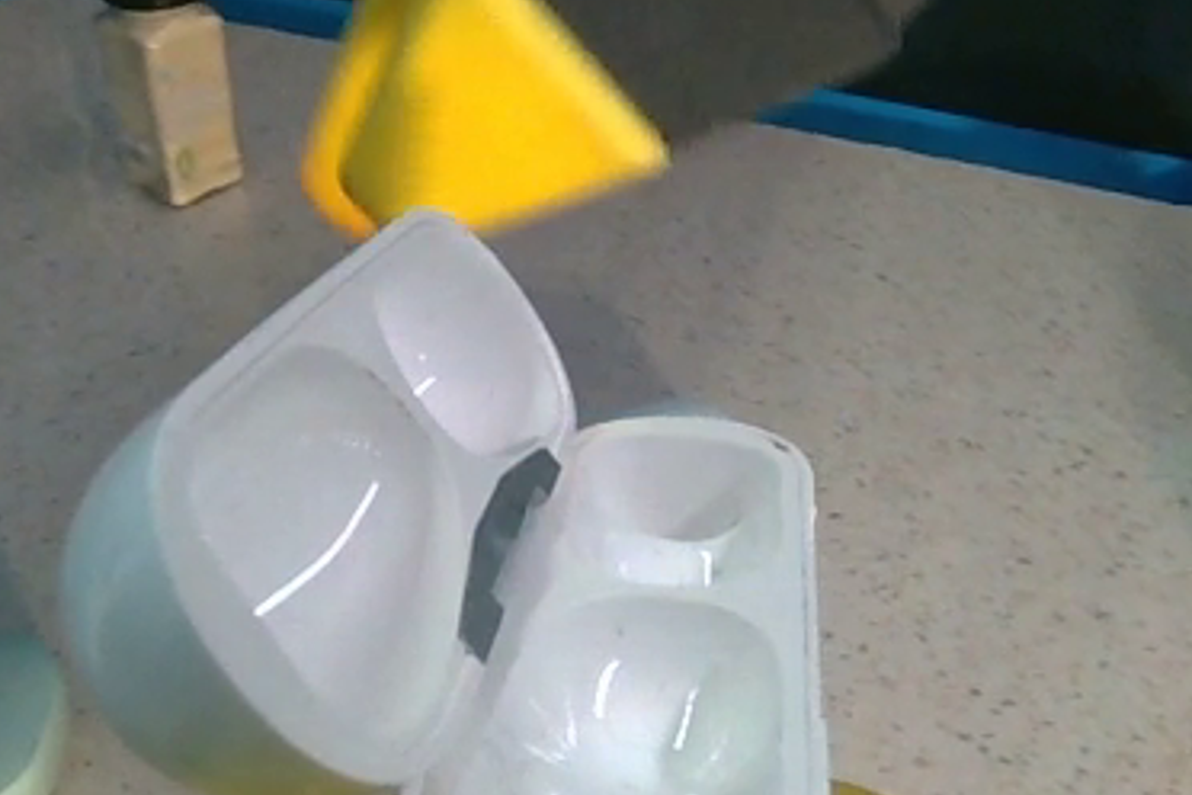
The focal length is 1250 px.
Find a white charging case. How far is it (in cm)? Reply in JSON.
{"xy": [357, 572], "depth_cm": 6.4}
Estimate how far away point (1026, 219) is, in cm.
61.3
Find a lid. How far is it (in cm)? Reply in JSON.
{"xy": [270, 585], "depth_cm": 5.7}
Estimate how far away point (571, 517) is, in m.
0.087
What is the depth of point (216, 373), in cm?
6.3
